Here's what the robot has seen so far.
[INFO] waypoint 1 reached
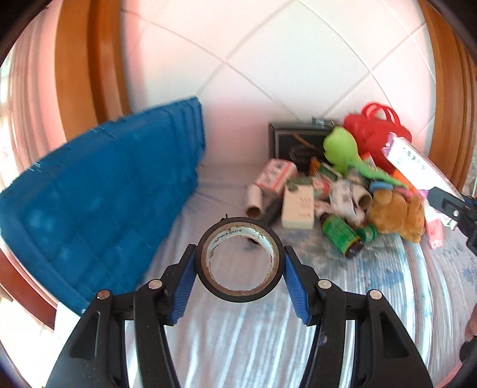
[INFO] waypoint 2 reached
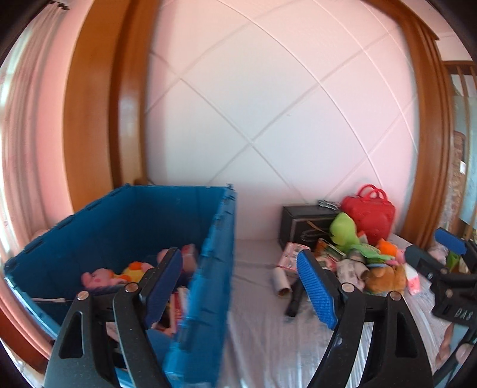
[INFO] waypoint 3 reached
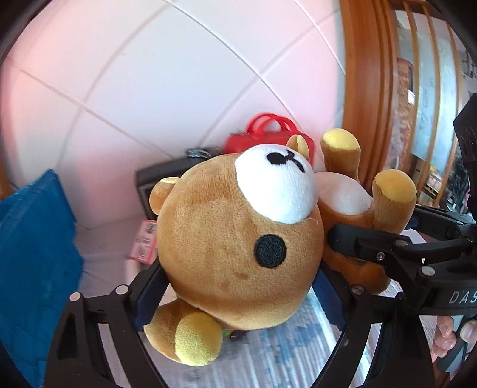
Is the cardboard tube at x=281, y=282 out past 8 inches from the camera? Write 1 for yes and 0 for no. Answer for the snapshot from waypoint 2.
1

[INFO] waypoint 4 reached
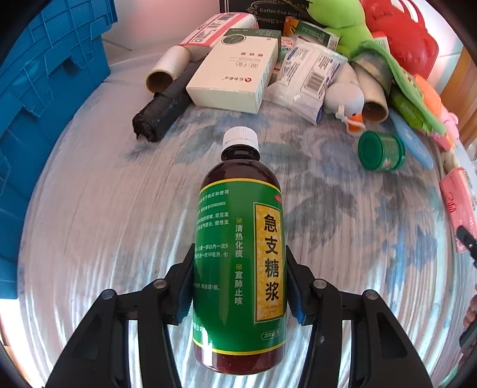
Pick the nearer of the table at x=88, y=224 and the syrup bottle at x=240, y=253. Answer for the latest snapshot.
syrup bottle

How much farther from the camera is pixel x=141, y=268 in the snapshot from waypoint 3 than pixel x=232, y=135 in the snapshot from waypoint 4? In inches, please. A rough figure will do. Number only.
11

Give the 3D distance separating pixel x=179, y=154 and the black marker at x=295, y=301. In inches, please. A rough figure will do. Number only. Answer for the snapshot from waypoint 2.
26

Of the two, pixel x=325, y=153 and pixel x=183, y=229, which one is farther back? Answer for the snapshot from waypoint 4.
pixel x=325, y=153

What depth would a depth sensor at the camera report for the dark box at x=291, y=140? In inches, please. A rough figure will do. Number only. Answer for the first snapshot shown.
22

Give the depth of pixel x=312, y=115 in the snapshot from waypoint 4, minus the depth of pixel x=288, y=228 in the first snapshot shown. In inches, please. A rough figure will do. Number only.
-10

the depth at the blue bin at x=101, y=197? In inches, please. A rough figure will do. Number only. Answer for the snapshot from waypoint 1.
8

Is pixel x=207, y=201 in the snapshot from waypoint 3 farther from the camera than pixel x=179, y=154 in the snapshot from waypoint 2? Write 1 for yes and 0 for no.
0

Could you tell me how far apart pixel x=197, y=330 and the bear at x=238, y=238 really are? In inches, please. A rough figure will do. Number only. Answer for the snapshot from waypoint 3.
2

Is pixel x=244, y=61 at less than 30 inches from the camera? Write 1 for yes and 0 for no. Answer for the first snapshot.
1

